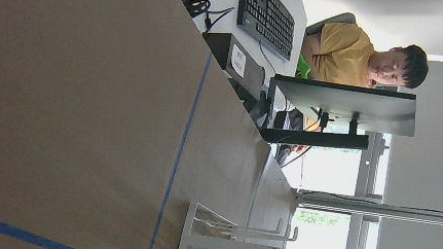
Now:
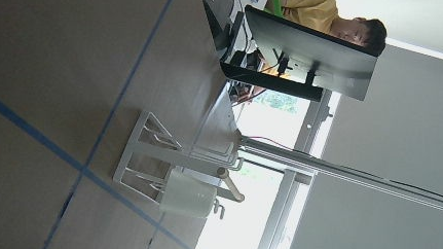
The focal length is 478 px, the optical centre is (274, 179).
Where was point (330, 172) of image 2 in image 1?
[395, 215]
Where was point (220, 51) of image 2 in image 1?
[260, 119]
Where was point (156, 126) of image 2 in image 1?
[207, 213]
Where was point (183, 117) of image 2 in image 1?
[233, 196]
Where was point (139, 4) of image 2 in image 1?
[168, 108]
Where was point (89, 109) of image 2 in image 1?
[137, 218]
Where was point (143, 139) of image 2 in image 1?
[196, 230]
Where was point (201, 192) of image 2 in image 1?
out of view
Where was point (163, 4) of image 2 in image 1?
[193, 100]
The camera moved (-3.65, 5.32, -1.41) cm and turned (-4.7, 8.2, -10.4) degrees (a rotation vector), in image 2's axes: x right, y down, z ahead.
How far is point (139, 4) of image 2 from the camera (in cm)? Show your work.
In image 1: (168, 108)
Lens distortion: small
Without the rotation = (168, 108) rotated by (4.7, -8.2, 10.4) degrees = (111, 38)
Parallax in y = 38 − 4 = 34 px
Pixels from centre = 38 − 179 = -141 px
Depth = (focal length × move down − pixels from centre × move ahead) / parallax = (478 × 5.32 − (-141) × (-1.41)) / 34 = (2542.96 − 198.81) / 34 = 2344.15 / 34 = 68.9 cm
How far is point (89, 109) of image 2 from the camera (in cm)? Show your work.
In image 1: (137, 218)
Lens distortion: small
Without the rotation = (137, 218) rotated by (4.7, -8.2, 10.4) degrees = (58, 147)
Parallax in y = 147 − 109 = 38 px
Pixels from centre = 147 − 179 = -32 px
Depth = (focal length × move down − pixels from centre × move ahead) / parallax = (478 × 5.32 − (-32) × (-1.41)) / 38 = (2542.96 − 45.12) / 38 = 2497.84 / 38 = 65.7 cm
